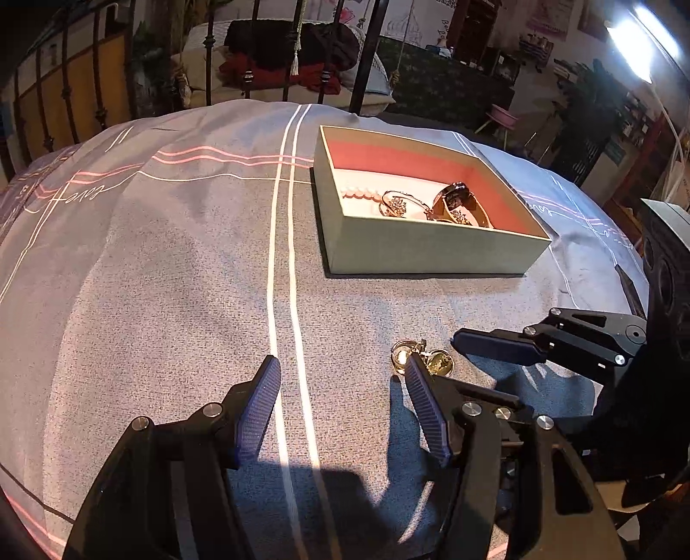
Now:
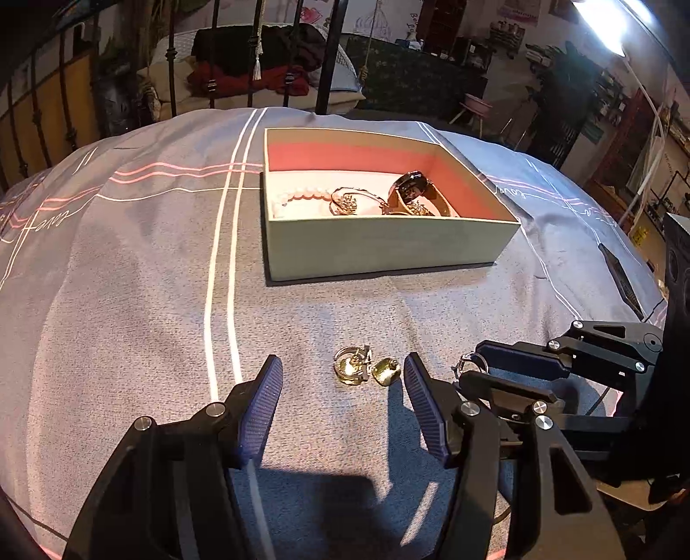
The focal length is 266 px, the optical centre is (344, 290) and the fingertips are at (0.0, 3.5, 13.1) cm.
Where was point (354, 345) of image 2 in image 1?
[409, 339]
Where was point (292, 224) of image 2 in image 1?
[356, 220]
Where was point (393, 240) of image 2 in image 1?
[440, 245]
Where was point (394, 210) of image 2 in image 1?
[440, 217]
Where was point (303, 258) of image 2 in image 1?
[365, 254]
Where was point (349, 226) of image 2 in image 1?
[404, 228]
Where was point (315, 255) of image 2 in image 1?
[377, 252]
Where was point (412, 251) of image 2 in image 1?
[456, 257]
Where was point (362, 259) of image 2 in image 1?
[413, 260]
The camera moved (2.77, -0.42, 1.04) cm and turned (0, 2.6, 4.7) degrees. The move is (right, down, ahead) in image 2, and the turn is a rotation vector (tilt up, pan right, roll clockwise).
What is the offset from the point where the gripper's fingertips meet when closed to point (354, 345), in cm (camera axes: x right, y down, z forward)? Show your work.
Same point in image 1: (409, 339)
Lens distortion: small
Without the rotation = (409, 339) rotated by (0, -2.6, -4.7) degrees = (400, 334)
Disparity in x = 400 - 354 = 46 px
Pixels from centre = 400 - 344 = 56 px
Depth = (focal length * move right - pixels from centre * move ahead) / disparity = (266 * 2.77 - 56 * 1.04) / 46 = (736.82 - 58.24) / 46 = 678.58 / 46 = 14.8 cm
Right of the camera = (x - centre x) * depth / focal length = (354 - 344) * 14.8 / 266 = 0.6 cm
Down from the camera = (y - centre y) * depth / focal length = (345 - 290) * 14.8 / 266 = 3.1 cm
Offset = (right, down, depth) - fingertips = (0.6, 3.1, 14.8) - (0.0, 3.5, 13.1) = (0.6, -0.4, 1.7) cm
Would closing now pinch that exact spot? no
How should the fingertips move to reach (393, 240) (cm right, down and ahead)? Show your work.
Same point in image 1: (440, 245)
Lens distortion: too large to triangulate
Estimated depth ≈ 15.9 cm
Right of the camera = (x - centre x) * depth / focal length = (393 - 344) * 15.9 / 266 = 2.9 cm
Down from the camera = (y - centre y) * depth / focal length = (240 - 290) * 15.9 / 266 = -3.0 cm
Offset = (right, down, depth) - fingertips = (2.9, -3.0, 15.9) - (0.0, 3.5, 13.1) = (2.9, -6.5, 2.8) cm
Would closing now pinch that exact spot? no
